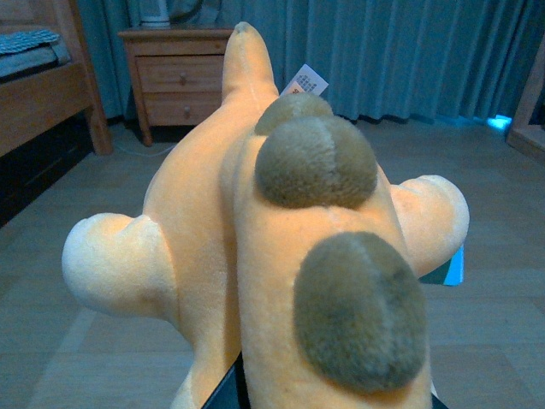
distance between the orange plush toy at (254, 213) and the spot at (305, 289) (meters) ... 0.02
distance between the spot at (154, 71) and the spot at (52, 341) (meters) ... 1.06
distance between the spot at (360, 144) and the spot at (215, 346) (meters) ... 0.09
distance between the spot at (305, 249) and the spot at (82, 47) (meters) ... 1.49
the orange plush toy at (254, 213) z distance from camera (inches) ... 3
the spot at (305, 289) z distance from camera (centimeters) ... 6
